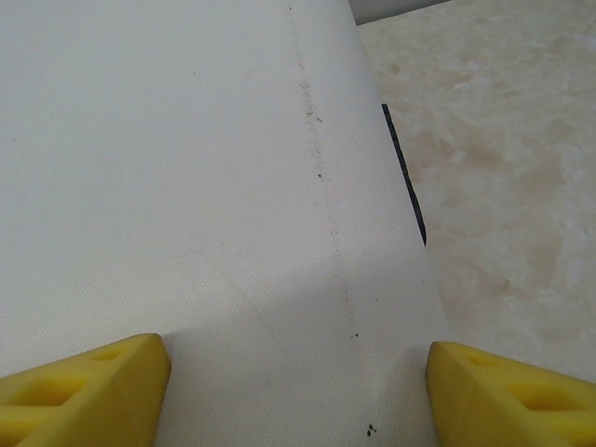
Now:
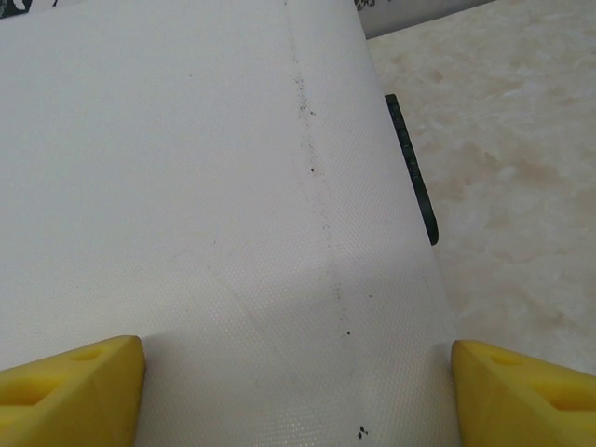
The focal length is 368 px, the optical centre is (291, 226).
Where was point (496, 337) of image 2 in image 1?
[453, 305]
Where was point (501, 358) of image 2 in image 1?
on the gripper
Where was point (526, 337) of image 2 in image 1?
[479, 303]
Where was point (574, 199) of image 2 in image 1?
[517, 180]
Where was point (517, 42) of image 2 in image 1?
[465, 40]
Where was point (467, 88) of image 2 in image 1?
[423, 80]
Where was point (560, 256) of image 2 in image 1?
[506, 230]
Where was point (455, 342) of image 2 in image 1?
on the gripper
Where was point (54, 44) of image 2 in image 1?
out of view
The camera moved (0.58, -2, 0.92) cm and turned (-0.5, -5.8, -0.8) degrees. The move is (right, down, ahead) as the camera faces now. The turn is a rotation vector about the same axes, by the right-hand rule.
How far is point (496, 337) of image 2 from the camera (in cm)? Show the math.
Same point in image 1: (453, 305)
Lens distortion: small
Corrected for the turn = (453, 305) rotated by (0.5, 5.8, 0.8) degrees = (498, 308)
Parallax in y = 308 - 337 = -29 px
Pixels from centre = 308 - 226 = 82 px
Depth = (focal length · move down - pixels from centre · move ahead) / parallax = (368 · (-2) - 82 · 0.92) / (-29) = (-736 - 75.44) / (-29) = -811.44 / (-29) = 28.0 cm
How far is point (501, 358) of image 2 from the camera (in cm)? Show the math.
Same point in image 1: it moves with the camera, so can't triangulate
Estimated depth ≈ 8.1 cm
